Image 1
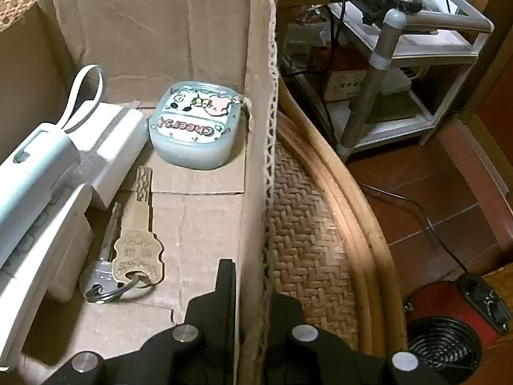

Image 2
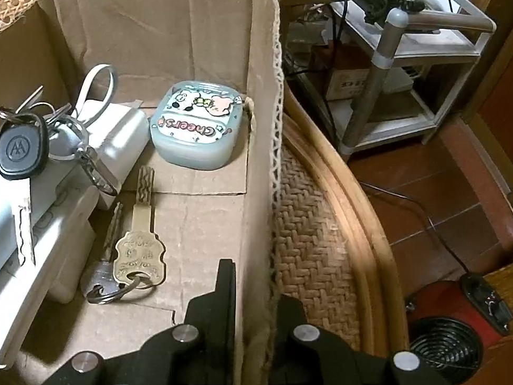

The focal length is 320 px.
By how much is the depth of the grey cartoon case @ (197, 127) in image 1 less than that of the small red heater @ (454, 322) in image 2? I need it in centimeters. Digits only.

21.8

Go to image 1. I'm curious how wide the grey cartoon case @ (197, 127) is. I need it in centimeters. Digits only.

6.0

